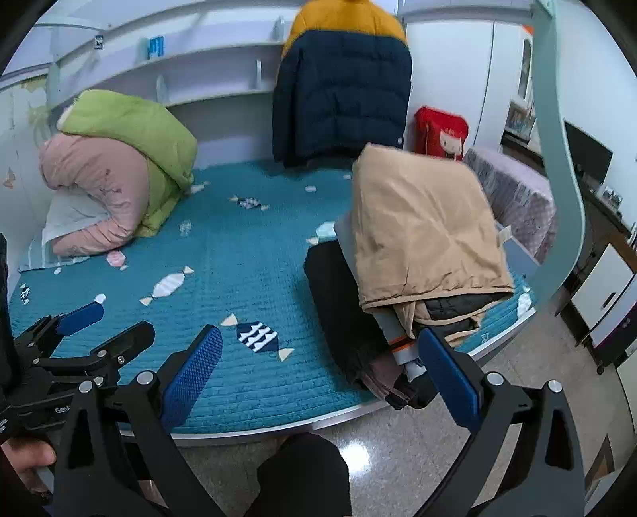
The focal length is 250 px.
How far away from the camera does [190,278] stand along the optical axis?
0.55 meters

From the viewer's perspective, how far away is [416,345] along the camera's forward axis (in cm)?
25.4

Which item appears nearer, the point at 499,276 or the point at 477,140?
the point at 499,276

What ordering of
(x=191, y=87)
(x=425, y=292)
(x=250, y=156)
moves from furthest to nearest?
1. (x=250, y=156)
2. (x=191, y=87)
3. (x=425, y=292)

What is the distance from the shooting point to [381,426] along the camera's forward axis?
663mm

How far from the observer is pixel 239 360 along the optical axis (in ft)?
1.32

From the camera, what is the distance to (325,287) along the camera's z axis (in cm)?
37.8

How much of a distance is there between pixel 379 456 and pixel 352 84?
1.34m

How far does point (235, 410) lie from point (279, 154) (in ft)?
2.95

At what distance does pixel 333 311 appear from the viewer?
1.155 ft

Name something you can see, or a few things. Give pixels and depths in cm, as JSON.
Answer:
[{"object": "teal bed quilt", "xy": [247, 255], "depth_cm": 62.3}, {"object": "tan padded jacket", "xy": [422, 231], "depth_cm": 25.0}]

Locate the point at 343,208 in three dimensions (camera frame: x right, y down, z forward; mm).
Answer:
(85, -177, 840)

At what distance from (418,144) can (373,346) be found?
145.6 cm

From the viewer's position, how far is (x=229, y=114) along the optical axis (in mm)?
999

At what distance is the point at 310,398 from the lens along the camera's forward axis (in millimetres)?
359

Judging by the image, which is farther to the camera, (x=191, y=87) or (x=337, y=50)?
(x=191, y=87)

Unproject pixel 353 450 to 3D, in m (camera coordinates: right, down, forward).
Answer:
(0.111, 0.613, 0.601)

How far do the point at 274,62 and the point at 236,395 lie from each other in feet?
4.05
